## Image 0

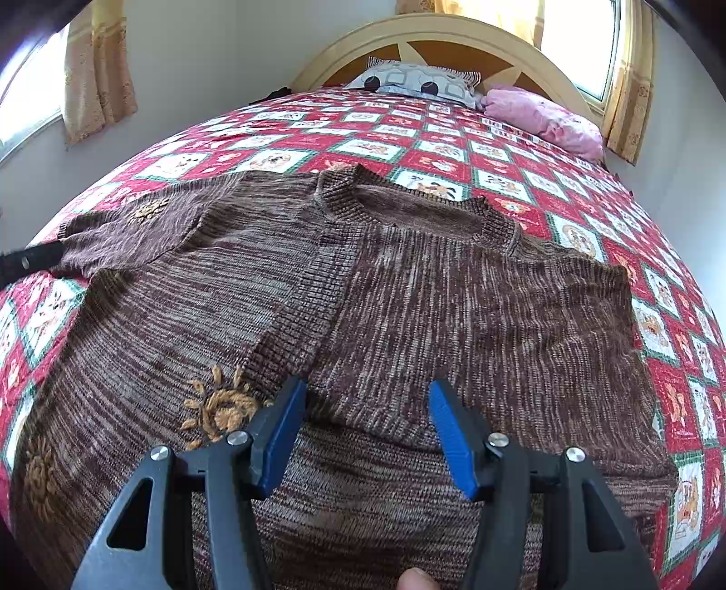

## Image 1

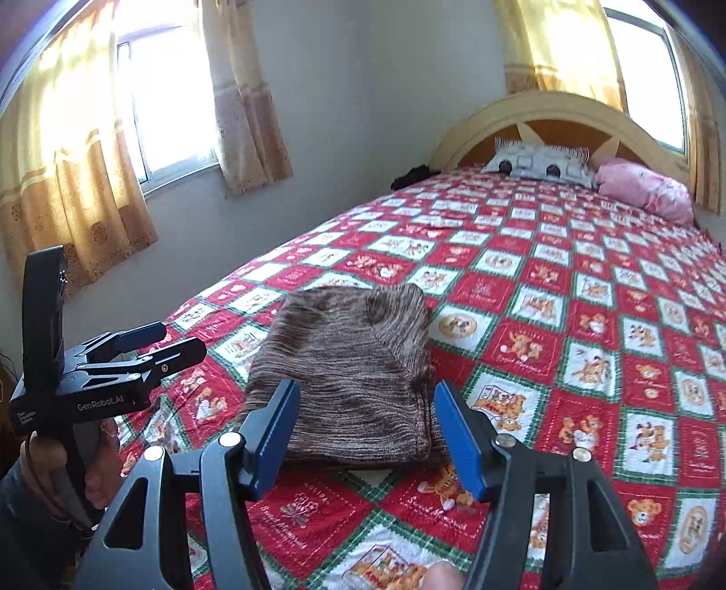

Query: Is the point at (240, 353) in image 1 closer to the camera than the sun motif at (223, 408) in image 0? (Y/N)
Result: N
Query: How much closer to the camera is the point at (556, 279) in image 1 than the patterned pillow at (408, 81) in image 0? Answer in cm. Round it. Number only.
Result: 52
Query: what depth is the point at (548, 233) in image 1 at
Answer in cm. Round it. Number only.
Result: 56
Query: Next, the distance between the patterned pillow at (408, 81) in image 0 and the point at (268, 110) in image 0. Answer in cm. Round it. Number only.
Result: 71
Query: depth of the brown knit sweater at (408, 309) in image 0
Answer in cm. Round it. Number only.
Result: 15
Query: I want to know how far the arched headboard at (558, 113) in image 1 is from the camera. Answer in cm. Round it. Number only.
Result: 97
